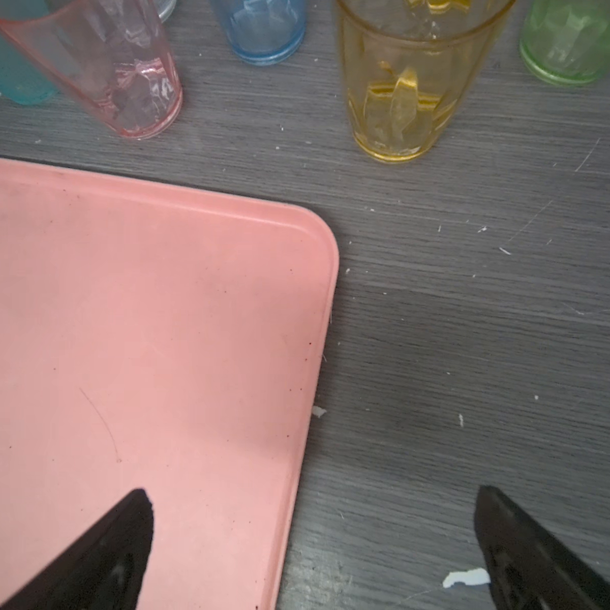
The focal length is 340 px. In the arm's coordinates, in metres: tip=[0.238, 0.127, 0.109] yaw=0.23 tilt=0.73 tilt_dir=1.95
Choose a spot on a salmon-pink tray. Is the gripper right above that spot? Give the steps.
Salmon-pink tray: at (86, 350)
Going straight down, the gripper lands at: (338, 452)
Gap right in the image ≈ -0.155 m
Gap up in the image ≈ 0.056 m
Image right, in the arm's axes = (cos(yaw), sin(yaw)) = (cos(0.23), sin(0.23)) = (0.974, 0.228)
Image up, in the arm's axes = (-sin(yaw), cos(yaw)) = (-0.228, 0.974)
Move = gap right * image right + gap up * image up = -0.155 * (0.974, 0.228) + 0.056 * (-0.228, 0.974) = (-0.164, 0.019) m
New position = tip + move = (0.238, 0.127) + (-0.164, 0.019) = (0.074, 0.146) m
Distance to move = sqrt((-0.164)^2 + 0.019^2) = 0.165 m
Lined up (within 0.02 m)? 0.165 >= 0.02, so no
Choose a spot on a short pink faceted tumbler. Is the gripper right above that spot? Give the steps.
Short pink faceted tumbler: at (96, 45)
Going straight down, the gripper lands at: (338, 452)
Gap right in the image ≈ -0.118 m
Gap up in the image ≈ 0.198 m
Image right, in the arm's axes = (cos(yaw), sin(yaw)) = (cos(0.23), sin(0.23)) = (0.974, 0.228)
Image up, in the arm's axes = (-sin(yaw), cos(yaw)) = (-0.228, 0.974)
Move = gap right * image right + gap up * image up = -0.118 * (0.974, 0.228) + 0.198 * (-0.228, 0.974) = (-0.160, 0.166) m
New position = tip + move = (0.238, 0.127) + (-0.160, 0.166) = (0.078, 0.293) m
Distance to move = sqrt((-0.160)^2 + 0.166^2) = 0.231 m
Lined up (within 0.02 m)? 0.231 >= 0.02, so no
